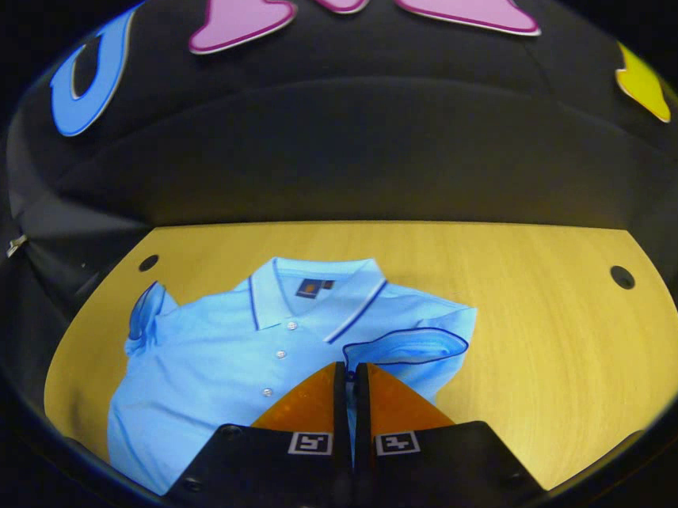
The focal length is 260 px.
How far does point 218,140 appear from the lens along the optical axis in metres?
0.273

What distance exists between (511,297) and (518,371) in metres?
0.097

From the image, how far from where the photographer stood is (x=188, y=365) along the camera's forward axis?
218 mm

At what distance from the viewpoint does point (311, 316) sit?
0.261m

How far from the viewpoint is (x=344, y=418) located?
0.081 metres

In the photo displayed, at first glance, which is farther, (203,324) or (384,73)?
(203,324)

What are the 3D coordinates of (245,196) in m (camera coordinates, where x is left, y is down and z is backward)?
(0.144, -0.100, -0.363)

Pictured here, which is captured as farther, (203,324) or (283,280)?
(283,280)

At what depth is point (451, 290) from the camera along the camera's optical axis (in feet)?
0.828

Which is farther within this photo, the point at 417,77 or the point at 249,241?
the point at 249,241

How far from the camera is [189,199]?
0.378m

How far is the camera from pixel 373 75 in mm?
192

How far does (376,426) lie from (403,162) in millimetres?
292

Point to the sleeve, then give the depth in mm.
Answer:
(407, 346), 188 mm

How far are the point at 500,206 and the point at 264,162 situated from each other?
1.085ft

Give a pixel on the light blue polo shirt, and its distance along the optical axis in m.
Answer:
(238, 358), 0.228 m

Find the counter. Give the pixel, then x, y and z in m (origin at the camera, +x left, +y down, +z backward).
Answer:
(554, 340), at (-0.208, 0.097, -0.166)

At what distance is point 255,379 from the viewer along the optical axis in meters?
0.205

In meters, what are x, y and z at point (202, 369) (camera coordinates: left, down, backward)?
(0.146, 0.139, -0.215)

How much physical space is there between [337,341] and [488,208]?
284mm
